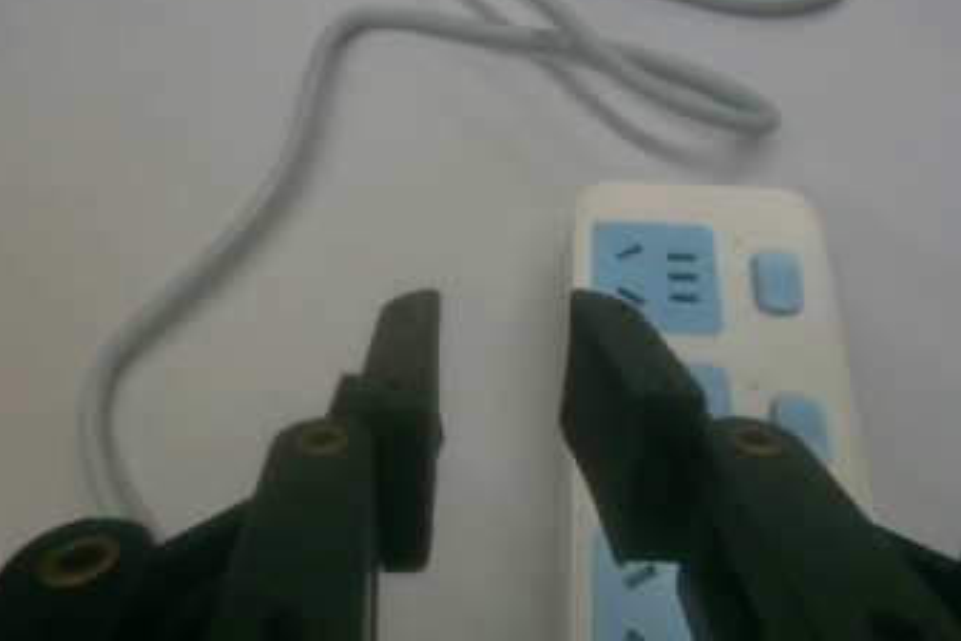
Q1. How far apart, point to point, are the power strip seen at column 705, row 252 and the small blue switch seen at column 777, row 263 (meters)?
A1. 0.019 meters.

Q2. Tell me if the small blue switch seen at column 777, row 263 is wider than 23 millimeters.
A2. No.

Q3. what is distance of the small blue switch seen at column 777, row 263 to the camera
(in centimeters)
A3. 16.9 centimeters.

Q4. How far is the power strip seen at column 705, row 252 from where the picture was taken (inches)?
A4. 6.8 inches.

